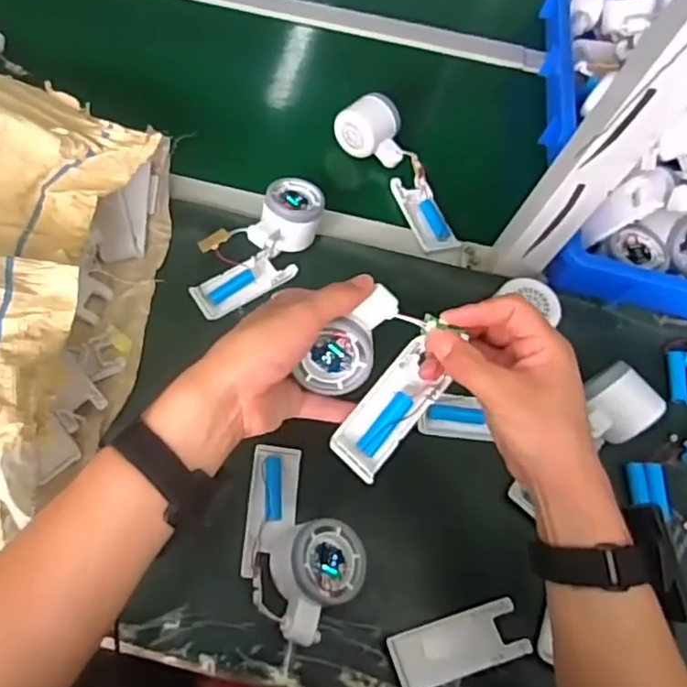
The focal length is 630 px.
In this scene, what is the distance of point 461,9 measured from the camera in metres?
1.104

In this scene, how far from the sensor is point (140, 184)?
59.5 centimetres

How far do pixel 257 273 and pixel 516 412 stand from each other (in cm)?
30.2

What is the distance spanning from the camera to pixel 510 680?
1.736ft

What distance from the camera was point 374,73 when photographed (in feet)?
3.271

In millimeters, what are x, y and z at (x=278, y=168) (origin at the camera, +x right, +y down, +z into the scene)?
(-116, -297, 1022)

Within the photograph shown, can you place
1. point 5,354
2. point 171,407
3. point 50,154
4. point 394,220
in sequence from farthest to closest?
point 394,220, point 50,154, point 5,354, point 171,407

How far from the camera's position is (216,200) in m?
0.646

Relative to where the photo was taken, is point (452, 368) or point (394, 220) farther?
point (394, 220)

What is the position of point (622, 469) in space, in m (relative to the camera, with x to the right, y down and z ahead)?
(0.240, 0.107, 0.627)

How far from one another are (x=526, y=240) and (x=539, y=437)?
0.860 ft

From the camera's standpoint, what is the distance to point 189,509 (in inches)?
14.55

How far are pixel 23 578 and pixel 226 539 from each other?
0.717 feet

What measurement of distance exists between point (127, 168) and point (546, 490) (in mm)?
410

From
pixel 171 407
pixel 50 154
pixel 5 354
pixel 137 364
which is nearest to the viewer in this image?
pixel 171 407

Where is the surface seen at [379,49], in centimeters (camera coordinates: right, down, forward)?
(5.0, -47.4, 98.2)

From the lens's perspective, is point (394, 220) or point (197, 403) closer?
point (197, 403)

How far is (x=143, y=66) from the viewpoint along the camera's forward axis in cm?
87.9

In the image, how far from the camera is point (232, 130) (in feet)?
3.189

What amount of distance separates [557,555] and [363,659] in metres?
0.177

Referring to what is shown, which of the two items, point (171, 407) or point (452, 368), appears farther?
point (452, 368)

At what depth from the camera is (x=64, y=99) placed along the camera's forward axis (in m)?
0.518

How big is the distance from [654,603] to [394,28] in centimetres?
77.7
